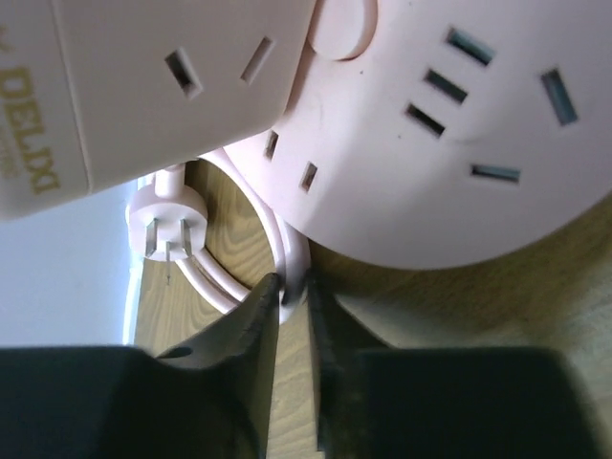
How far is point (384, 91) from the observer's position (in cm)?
6.8

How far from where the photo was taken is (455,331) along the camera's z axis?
11.6cm

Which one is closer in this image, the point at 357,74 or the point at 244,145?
the point at 357,74

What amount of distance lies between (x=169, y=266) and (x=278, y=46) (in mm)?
204

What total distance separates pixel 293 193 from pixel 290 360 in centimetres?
12.6

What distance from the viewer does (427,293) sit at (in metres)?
0.117

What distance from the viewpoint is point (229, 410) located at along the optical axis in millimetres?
72

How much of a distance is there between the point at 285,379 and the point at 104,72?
18.7cm

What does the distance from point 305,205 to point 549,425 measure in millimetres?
68

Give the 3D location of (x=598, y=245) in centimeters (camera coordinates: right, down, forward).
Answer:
(6.3, 0.3, 8.1)

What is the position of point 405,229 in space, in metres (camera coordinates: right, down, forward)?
(0.020, -0.001, 0.076)

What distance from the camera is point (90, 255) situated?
0.265m

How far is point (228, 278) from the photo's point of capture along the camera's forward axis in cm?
19.4

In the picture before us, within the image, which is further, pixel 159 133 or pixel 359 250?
pixel 359 250

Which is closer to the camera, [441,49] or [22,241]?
[441,49]

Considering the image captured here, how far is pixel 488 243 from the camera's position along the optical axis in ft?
0.219

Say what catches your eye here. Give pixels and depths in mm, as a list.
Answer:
- round pink socket (449, 143): 64 mm
- cream block plug (143, 86): 55 mm

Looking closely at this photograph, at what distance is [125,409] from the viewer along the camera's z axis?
37mm
